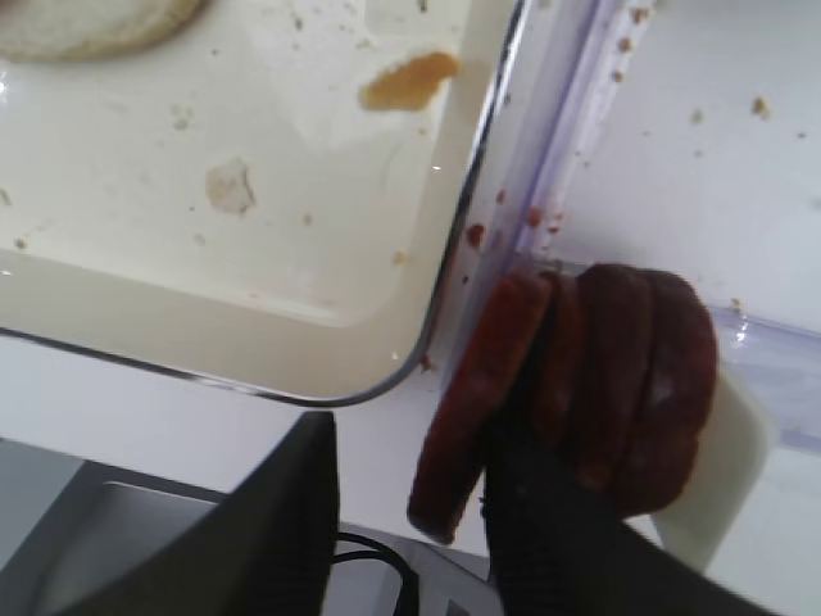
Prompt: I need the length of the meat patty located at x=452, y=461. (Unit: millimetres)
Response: About 55 mm, I think.

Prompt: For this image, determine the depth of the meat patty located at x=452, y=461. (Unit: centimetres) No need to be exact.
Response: The depth is 12 cm.

